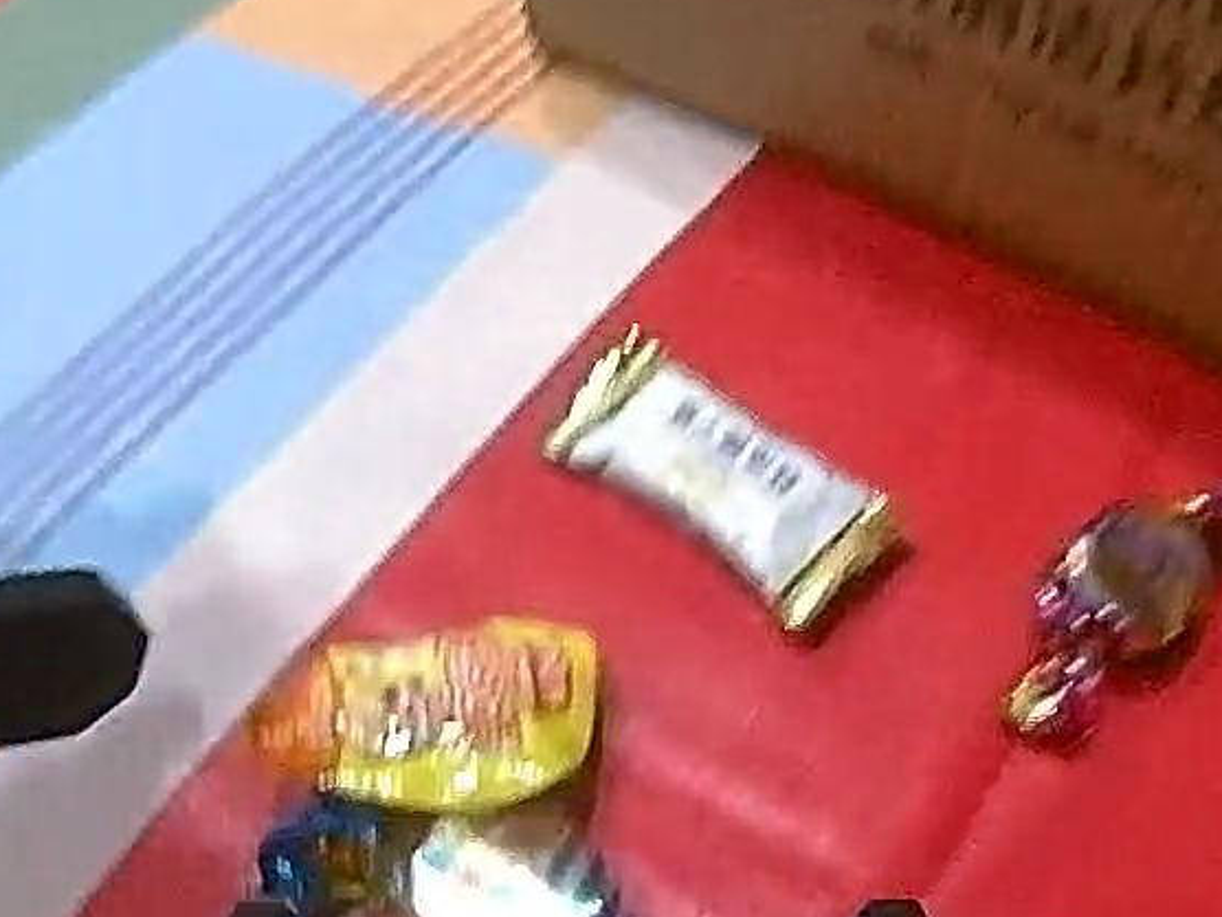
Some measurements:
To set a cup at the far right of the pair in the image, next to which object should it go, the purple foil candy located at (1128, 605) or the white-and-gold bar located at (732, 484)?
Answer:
the purple foil candy
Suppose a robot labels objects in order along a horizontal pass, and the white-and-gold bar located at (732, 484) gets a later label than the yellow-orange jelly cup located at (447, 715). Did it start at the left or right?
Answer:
left
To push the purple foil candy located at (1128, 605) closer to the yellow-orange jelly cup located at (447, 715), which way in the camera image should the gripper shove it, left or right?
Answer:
left
